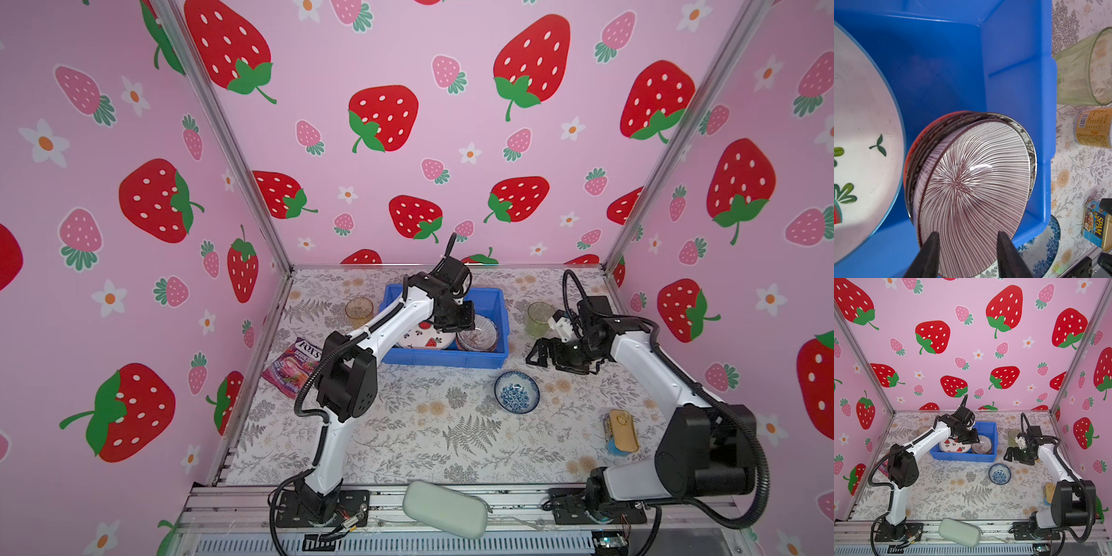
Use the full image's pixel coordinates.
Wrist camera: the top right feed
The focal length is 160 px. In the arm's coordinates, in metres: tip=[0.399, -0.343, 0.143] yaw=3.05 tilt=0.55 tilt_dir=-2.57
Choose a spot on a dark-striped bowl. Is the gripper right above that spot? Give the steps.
Dark-striped bowl: pixel (974, 187)
Spot straight below the gripper: (942, 203)
Error right in the picture ≈ 0.036 m
Error up in the picture ≈ 0.005 m
Picture right, in the arm's axes = (cos(yaw), sin(yaw)) = (cos(3.05), sin(3.05)) = (-0.996, 0.091)
Picture up, in the arm's axes = (-sin(yaw), cos(yaw)) = (-0.091, -0.996)
Move = error right * picture right + error up * picture up = 0.036 * (-0.996, 0.091) + 0.005 * (-0.091, -0.996) = (-0.036, -0.002) m
Goal = tip + move = (0.399, -0.343) + (-0.036, -0.002) = (0.363, -0.345) m
Length of the move = sqrt((-0.036)^2 + (-0.002)^2) = 0.036 m
Lined up (within 0.02 m)? 0.036 >= 0.02, so no
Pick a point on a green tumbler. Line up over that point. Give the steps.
Green tumbler: pixel (1090, 66)
Spot straight below the gripper: (942, 203)
Error right in the picture ≈ 0.189 m
Error up in the picture ≈ 0.130 m
Picture right, in the arm's axes = (cos(yaw), sin(yaw)) = (cos(3.05), sin(3.05)) = (-0.996, 0.091)
Picture up, in the arm's axes = (-sin(yaw), cos(yaw)) = (-0.091, -0.996)
Move = error right * picture right + error up * picture up = 0.189 * (-0.996, 0.091) + 0.130 * (-0.091, -0.996) = (-0.200, -0.112) m
Goal = tip + move = (0.399, -0.343) + (-0.200, -0.112) = (0.199, -0.455) m
Length of the move = sqrt((-0.200)^2 + (-0.112)^2) = 0.229 m
Lined up before the move (within 0.02 m)? 0.229 >= 0.02, so no
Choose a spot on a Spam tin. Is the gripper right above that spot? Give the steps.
Spam tin: pixel (1098, 226)
Spot straight below the gripper: (942, 203)
Error right in the picture ≈ 0.388 m
Error up in the picture ≈ -0.158 m
Picture right, in the arm's axes = (cos(yaw), sin(yaw)) = (cos(3.05), sin(3.05)) = (-0.996, 0.091)
Picture up, in the arm's axes = (-sin(yaw), cos(yaw)) = (-0.091, -0.996)
Move = error right * picture right + error up * picture up = 0.388 * (-0.996, 0.091) + (-0.158) * (-0.091, -0.996) = (-0.372, 0.193) m
Goal = tip + move = (0.399, -0.343) + (-0.372, 0.193) = (0.027, -0.150) m
Length of the move = sqrt((-0.372)^2 + 0.193^2) = 0.419 m
Lined up (within 0.02 m)? 0.419 >= 0.02, so no
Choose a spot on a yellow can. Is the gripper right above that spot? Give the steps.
Yellow can: pixel (1103, 128)
Spot straight below the gripper: (942, 203)
Error right in the picture ≈ 0.306 m
Error up in the picture ≈ 0.057 m
Picture right, in the arm's axes = (cos(yaw), sin(yaw)) = (cos(3.05), sin(3.05)) = (-0.996, 0.091)
Picture up, in the arm's axes = (-sin(yaw), cos(yaw)) = (-0.091, -0.996)
Move = error right * picture right + error up * picture up = 0.306 * (-0.996, 0.091) + 0.057 * (-0.091, -0.996) = (-0.310, -0.029) m
Goal = tip + move = (0.399, -0.343) + (-0.310, -0.029) = (0.089, -0.372) m
Length of the move = sqrt((-0.310)^2 + (-0.029)^2) = 0.311 m
Lined up (within 0.02 m)? 0.311 >= 0.02, so no
